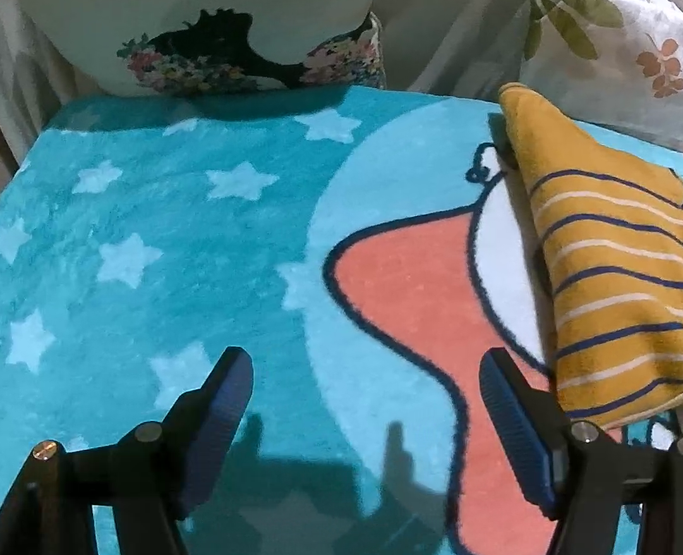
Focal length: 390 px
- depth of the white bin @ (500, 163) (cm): not in this picture
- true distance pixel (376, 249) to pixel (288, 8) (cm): 20
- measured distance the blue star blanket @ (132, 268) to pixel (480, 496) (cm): 28
